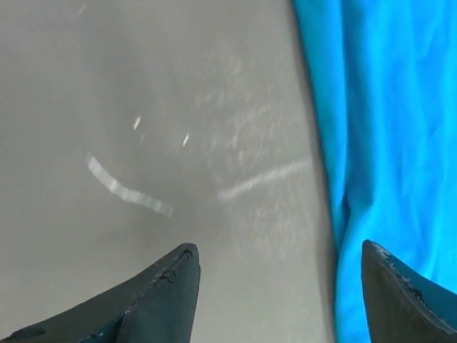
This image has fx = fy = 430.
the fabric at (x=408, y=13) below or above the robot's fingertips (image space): Above.
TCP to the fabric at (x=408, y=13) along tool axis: 120 millimeters.
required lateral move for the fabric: Right.
